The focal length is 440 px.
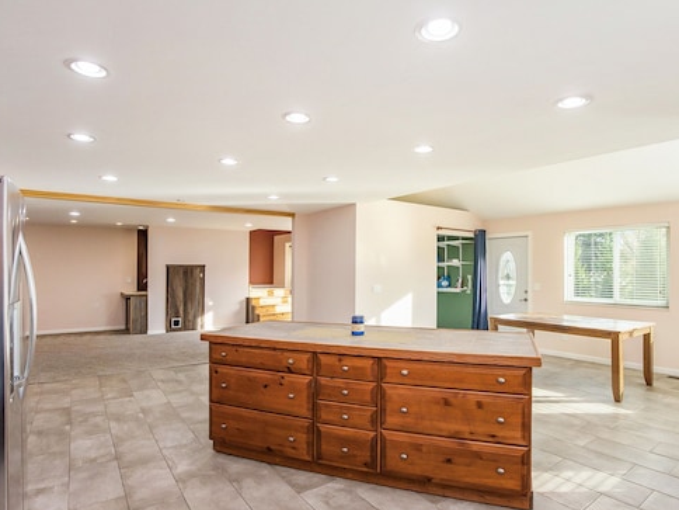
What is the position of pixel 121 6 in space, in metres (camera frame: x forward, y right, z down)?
(1.58, -0.74, -0.85)

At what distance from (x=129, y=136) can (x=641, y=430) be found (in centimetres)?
464

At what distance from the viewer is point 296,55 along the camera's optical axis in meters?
1.90

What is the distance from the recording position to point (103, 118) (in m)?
2.77

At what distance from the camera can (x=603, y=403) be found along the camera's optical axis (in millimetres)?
4217

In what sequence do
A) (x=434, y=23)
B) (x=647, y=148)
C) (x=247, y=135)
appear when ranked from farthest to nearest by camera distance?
(x=647, y=148)
(x=247, y=135)
(x=434, y=23)

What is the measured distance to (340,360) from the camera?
2724 millimetres

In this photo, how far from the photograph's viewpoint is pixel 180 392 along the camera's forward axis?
485cm

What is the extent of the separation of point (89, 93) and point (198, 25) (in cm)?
103

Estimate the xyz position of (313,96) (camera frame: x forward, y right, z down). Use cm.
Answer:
(234, -13, -83)

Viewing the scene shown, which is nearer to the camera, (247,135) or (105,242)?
(247,135)

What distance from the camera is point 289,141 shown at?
3.17 m

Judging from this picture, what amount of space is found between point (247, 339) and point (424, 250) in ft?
13.7

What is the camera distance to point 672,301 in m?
5.39

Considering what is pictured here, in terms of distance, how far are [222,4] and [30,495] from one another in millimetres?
2918

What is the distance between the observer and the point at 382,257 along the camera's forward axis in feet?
20.4

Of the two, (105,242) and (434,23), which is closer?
(434,23)

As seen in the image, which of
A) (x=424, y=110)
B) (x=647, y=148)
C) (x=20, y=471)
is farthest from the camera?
(x=647, y=148)

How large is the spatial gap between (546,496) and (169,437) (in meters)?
2.80

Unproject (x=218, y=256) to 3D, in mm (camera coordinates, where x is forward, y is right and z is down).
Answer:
(9970, -2696, 45)

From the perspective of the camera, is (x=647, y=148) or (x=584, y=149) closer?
(x=584, y=149)

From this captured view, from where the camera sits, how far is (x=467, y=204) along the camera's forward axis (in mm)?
7134

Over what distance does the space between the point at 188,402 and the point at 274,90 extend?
341cm
